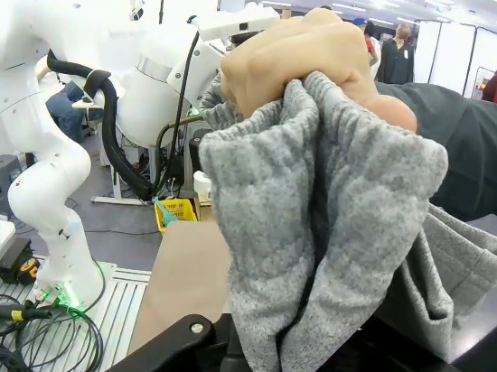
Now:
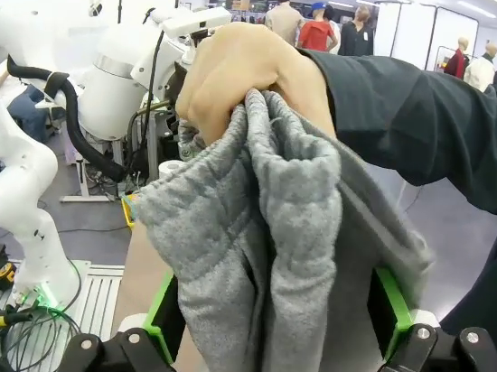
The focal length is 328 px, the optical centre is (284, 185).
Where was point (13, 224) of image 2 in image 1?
[38, 221]
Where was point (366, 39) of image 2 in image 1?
[406, 57]
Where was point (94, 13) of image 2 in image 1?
[135, 18]
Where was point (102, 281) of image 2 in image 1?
[127, 285]
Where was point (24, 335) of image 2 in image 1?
[41, 332]
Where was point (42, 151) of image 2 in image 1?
[76, 150]
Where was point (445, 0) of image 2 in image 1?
[485, 20]
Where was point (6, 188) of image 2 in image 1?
[35, 184]
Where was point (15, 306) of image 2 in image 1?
[35, 302]
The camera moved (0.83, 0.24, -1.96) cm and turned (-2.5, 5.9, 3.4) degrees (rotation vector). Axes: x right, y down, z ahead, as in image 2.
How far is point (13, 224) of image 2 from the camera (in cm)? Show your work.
Same point in image 1: (38, 221)
Lens distortion: too large to triangulate
Depth ~ 49.9 cm
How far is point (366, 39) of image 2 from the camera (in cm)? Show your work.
Same point in image 1: (406, 57)
Lens distortion: too large to triangulate
Depth ~ 402.9 cm
